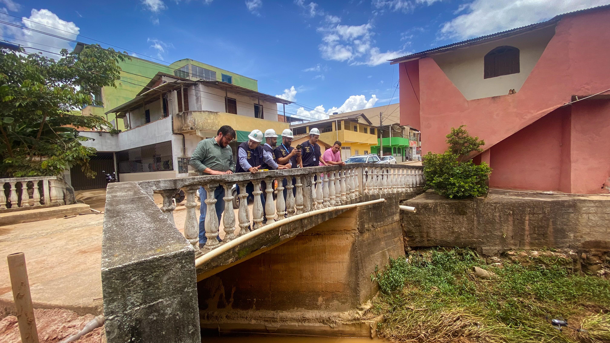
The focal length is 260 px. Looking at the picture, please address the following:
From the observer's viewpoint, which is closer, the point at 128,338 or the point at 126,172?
the point at 128,338

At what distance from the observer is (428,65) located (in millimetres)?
8203

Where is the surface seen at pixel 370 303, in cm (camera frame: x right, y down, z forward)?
(129, 259, 502)

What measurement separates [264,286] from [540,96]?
8.46m

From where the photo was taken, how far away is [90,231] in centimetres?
455

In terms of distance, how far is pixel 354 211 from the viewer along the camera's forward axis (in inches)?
195

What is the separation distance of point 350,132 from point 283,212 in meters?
20.5

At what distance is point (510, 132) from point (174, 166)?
13.3 m

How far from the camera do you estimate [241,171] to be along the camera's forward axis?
3.70 meters

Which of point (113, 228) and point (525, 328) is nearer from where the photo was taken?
point (113, 228)

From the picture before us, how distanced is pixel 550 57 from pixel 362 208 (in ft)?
21.9

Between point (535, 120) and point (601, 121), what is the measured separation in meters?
1.31

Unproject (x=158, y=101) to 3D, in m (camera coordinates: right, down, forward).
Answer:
(-8.07, -3.88, 14.16)

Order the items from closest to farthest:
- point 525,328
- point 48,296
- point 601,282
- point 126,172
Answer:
point 48,296, point 525,328, point 601,282, point 126,172

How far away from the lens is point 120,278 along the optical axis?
1001mm

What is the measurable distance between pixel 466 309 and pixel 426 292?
0.67m

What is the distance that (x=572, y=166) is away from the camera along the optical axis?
22.2 ft

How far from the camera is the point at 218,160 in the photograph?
3.29 meters

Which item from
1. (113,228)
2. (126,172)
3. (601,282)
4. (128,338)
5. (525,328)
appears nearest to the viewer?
(128,338)

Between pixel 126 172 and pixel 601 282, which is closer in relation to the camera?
pixel 601 282

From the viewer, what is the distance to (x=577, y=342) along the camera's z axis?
13.0ft

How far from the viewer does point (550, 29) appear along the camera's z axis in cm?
716

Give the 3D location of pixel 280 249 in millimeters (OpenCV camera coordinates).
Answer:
(-479, 1502, 4965)
